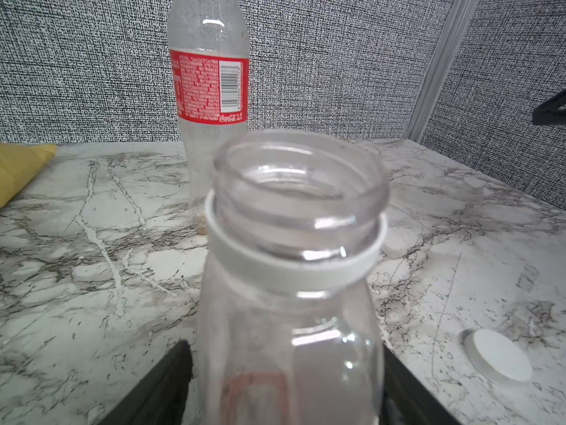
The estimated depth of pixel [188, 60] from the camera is 176 mm.
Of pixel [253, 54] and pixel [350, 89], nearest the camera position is pixel [253, 54].
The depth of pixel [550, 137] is 495 mm.
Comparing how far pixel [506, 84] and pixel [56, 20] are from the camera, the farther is pixel [506, 84].
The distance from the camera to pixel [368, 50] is 595 mm.
